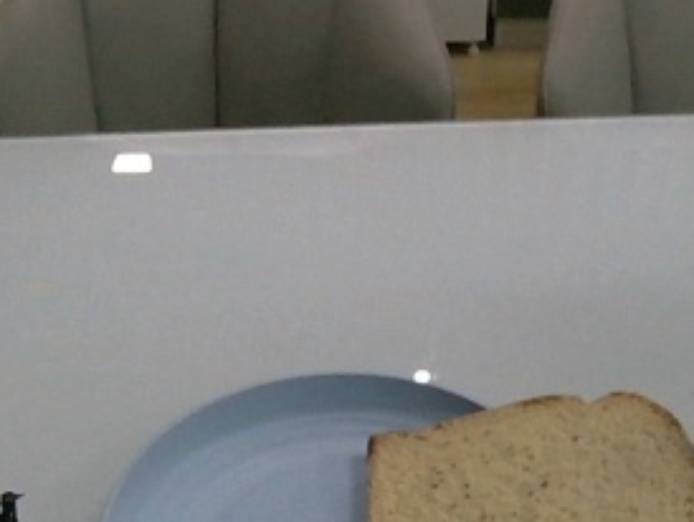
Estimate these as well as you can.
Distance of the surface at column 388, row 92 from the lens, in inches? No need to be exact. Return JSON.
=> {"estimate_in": 37}
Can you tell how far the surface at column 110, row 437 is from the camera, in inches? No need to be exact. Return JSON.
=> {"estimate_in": 20}
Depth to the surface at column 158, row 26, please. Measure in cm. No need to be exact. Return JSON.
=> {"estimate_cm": 100}
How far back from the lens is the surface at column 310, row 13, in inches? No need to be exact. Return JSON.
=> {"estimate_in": 39}
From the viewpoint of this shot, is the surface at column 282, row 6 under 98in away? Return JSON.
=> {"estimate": true}
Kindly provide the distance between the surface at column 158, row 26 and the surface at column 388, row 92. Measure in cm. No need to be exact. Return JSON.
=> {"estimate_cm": 24}
